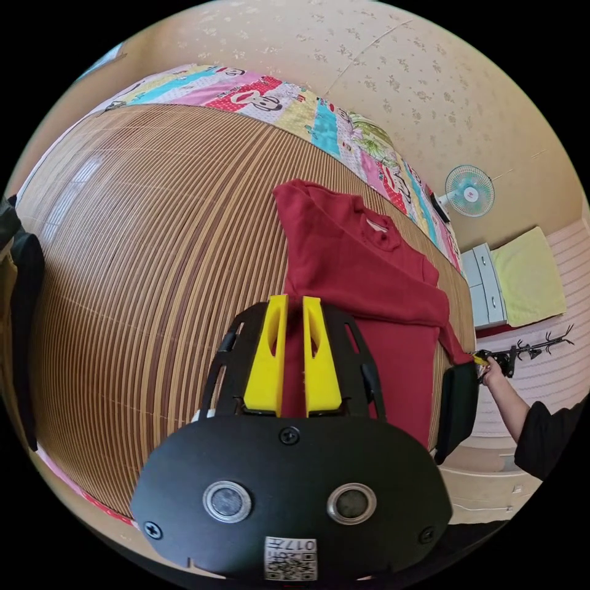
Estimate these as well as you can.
the point at x=325, y=207 z-depth	34 centimeters
the point at x=195, y=388 z-depth	18 centimeters
the point at x=301, y=195 z-depth	28 centimeters
the point at x=305, y=149 z-depth	41 centimeters
the point at x=448, y=270 z-depth	79 centimeters
the point at x=240, y=243 z-depth	25 centimeters
